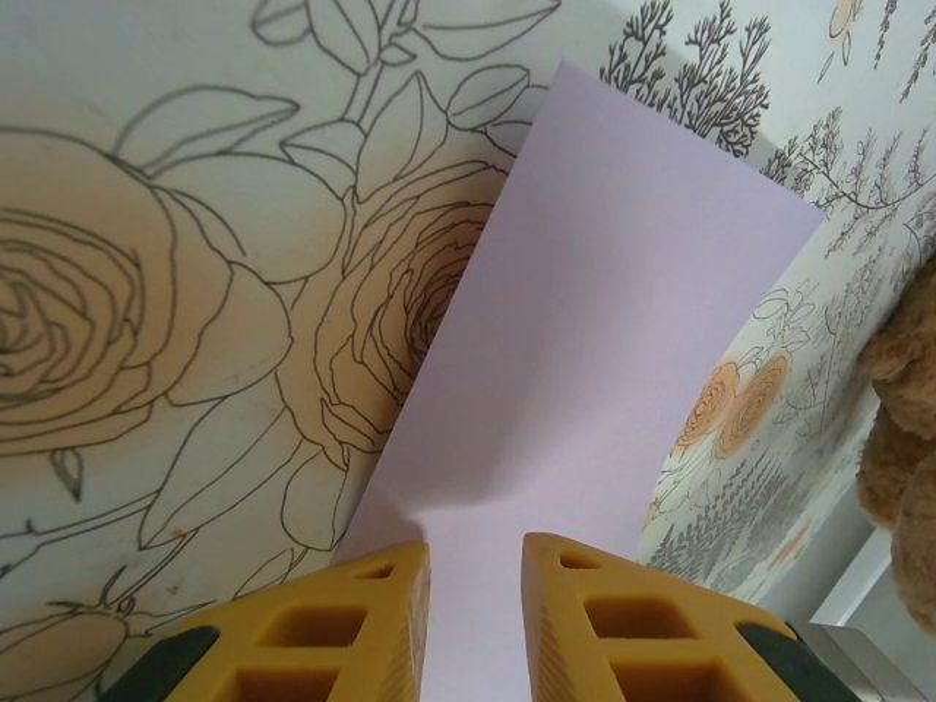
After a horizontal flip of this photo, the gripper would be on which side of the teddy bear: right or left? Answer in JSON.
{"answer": "right"}
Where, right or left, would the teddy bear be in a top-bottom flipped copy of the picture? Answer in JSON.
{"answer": "right"}
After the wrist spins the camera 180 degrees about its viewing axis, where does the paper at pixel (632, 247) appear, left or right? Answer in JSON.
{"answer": "left"}
